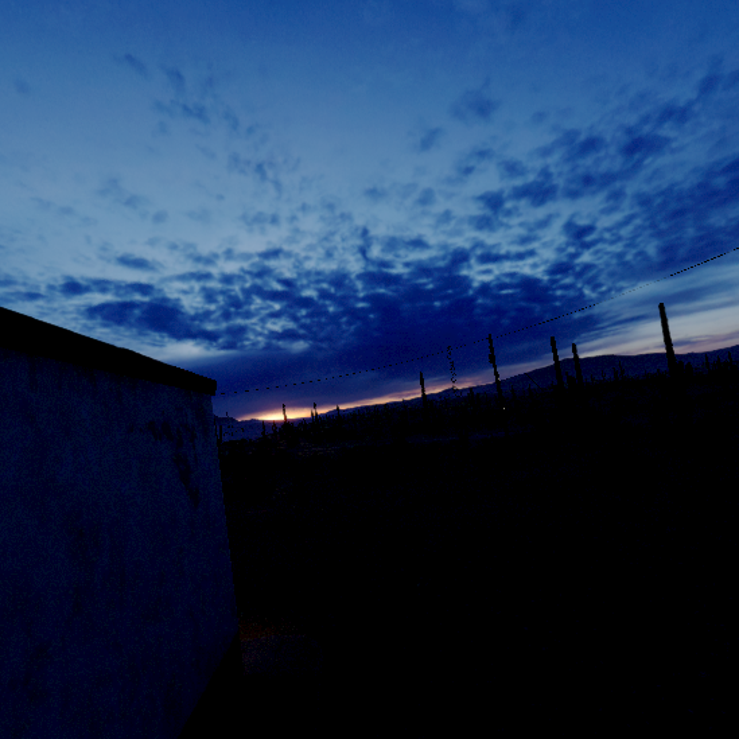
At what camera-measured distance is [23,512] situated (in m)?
3.10

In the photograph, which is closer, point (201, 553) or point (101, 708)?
point (101, 708)

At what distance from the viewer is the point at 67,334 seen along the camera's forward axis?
3822 millimetres

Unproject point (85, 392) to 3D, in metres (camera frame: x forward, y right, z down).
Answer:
(4.07, -2.63, 0.23)

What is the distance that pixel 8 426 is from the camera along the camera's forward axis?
10.2 ft

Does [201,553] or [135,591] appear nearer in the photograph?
[135,591]

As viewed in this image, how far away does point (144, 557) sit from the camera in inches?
181

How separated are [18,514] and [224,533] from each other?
4.52 metres

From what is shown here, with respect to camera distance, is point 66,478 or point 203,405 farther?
point 203,405

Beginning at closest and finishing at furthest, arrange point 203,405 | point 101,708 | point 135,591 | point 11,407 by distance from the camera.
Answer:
point 11,407, point 101,708, point 135,591, point 203,405

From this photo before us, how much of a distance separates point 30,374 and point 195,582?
3694 millimetres

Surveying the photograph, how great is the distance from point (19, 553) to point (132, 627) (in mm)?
1698

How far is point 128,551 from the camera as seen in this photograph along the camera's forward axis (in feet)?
14.2

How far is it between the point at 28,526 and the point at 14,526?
0.14 meters

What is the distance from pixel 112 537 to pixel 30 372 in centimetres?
171

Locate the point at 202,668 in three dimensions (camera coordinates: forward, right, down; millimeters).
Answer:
(5539, -2232, 3927)

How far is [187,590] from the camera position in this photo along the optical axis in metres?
5.49

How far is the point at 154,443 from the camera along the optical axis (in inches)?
207

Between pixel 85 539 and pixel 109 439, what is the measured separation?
986 mm

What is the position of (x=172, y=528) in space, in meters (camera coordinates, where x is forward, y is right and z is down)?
(5.37, -2.48, 1.99)

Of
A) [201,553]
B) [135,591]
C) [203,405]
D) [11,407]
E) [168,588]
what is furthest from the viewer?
[203,405]

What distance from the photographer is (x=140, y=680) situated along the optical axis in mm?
4133

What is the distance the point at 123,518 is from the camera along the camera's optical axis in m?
4.32
